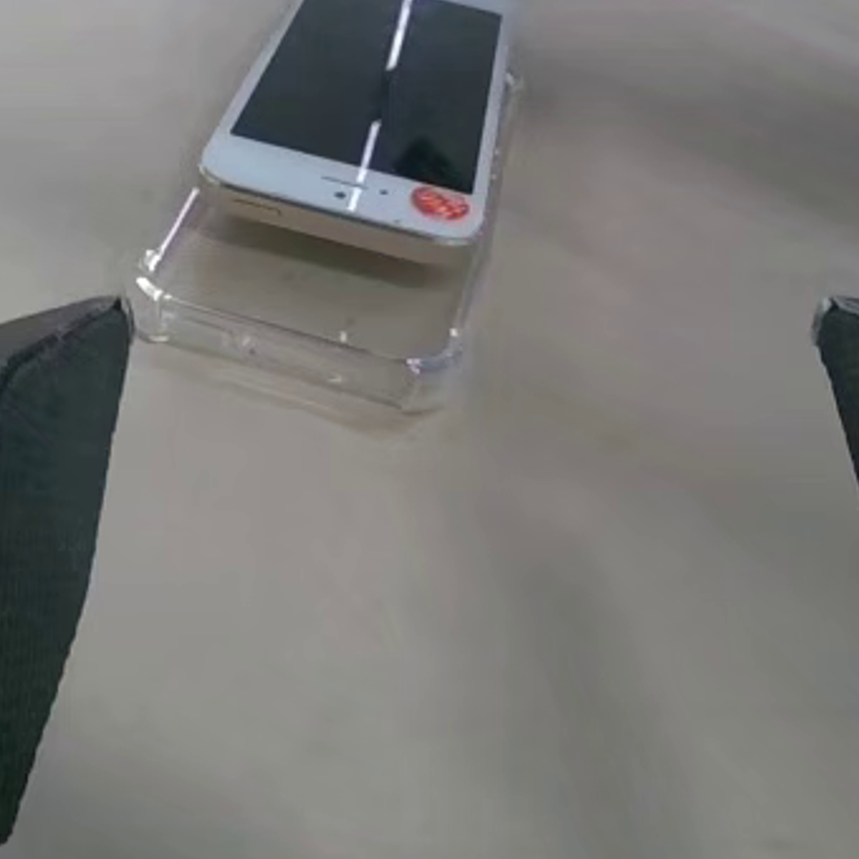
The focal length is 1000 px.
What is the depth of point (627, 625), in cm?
14.9
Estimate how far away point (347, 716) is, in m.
0.13
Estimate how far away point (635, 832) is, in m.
0.13
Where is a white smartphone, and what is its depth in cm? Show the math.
Pixel: (357, 135)
Edge pixels: (250, 72), (495, 135)
Span in the image = sqrt((495 - 250)**2 + (135 - 72)**2) = 253 px
Actual span ~ 5.8 cm
Distance = focal length * actual span / span in the image = 1000 * 5.8 / 253 = 22.9 cm
